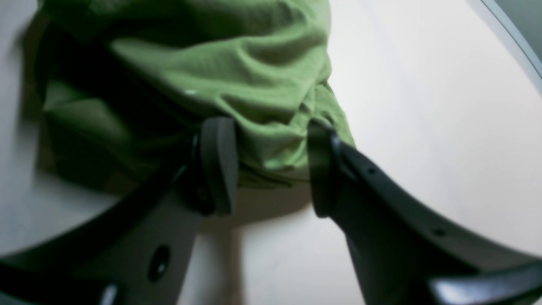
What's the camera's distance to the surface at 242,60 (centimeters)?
11.6 cm.
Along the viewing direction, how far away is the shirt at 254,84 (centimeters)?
12.1 cm.
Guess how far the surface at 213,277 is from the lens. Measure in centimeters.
16.0 cm.
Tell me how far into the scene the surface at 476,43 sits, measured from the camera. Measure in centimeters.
34.0 cm.
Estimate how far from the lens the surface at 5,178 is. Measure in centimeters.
13.8 cm.
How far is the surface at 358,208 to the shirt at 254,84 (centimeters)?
8.0 cm.
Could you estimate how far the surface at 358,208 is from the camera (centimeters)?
7.5 cm.
